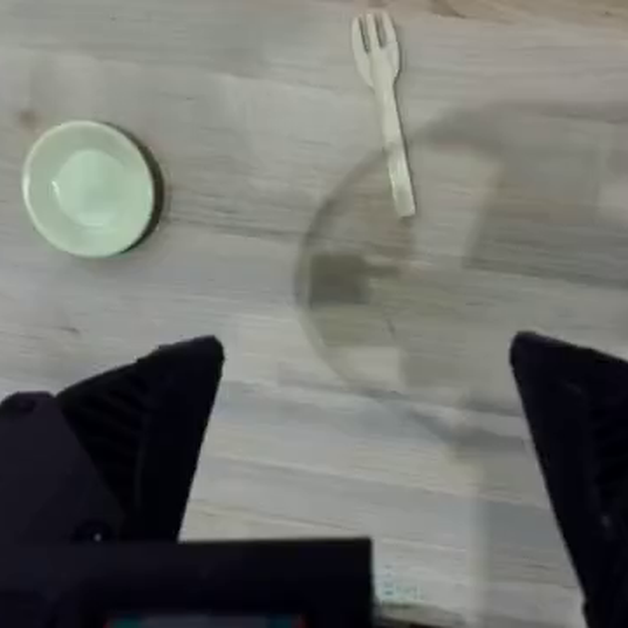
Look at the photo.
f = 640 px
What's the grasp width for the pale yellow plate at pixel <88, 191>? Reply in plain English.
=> To fit around the pale yellow plate at pixel <88, 191>, the fingers should spread 8 centimeters.
